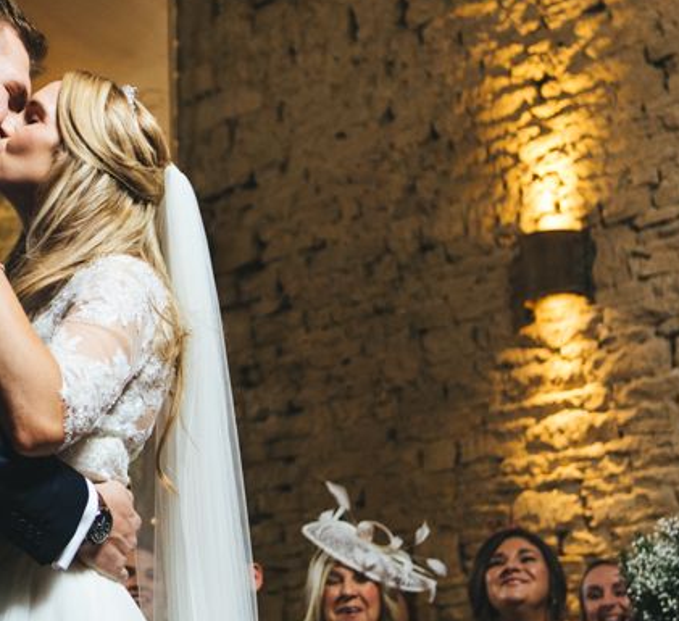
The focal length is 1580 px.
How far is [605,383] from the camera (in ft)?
19.6

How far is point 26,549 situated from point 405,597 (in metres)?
3.82

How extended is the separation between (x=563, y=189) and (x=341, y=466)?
1.59 metres

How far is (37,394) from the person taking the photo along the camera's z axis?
6.82ft

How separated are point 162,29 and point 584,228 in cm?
448

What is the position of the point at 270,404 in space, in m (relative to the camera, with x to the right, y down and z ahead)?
(-0.32, 0.43, 7.24)

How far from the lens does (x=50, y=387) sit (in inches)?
82.7

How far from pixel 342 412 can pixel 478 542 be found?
94 centimetres

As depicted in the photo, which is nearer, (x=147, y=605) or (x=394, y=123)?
(x=147, y=605)

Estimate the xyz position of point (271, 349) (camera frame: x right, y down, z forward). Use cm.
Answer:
(-31, 18, 729)

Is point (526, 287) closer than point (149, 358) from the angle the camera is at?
No

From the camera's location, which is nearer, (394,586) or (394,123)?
(394,586)

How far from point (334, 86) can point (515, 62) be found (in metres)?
1.04

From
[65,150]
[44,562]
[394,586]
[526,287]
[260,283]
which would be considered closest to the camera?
[44,562]

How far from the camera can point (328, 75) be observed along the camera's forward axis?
7.24 metres

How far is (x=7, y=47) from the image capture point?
2.31m

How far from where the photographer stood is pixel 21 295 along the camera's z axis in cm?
247

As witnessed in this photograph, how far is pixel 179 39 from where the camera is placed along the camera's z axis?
8.12m

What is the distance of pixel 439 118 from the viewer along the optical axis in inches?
264

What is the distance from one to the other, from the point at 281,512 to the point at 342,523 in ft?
6.20

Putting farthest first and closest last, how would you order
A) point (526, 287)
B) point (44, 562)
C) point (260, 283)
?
point (260, 283)
point (526, 287)
point (44, 562)

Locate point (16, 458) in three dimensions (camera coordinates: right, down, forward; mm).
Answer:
(-424, 195, 2061)

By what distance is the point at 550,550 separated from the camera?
219 inches
